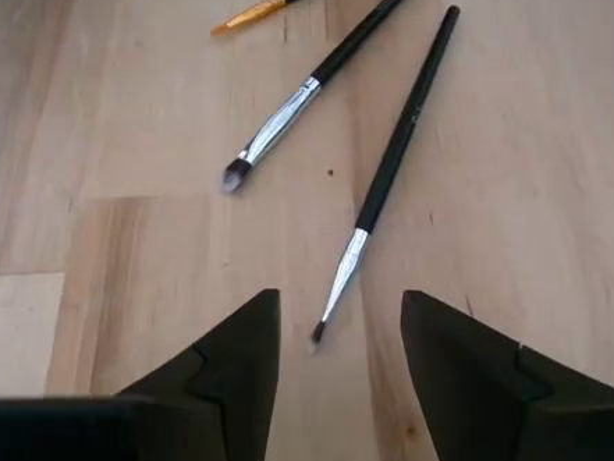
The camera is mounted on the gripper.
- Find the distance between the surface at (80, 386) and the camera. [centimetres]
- 12.6 cm
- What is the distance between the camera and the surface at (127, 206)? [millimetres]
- 149 mm
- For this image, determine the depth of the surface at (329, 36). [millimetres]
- 177 mm
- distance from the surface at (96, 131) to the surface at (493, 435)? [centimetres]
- 15.6 cm
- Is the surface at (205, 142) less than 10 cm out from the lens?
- No
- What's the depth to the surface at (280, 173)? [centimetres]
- 15.2 cm
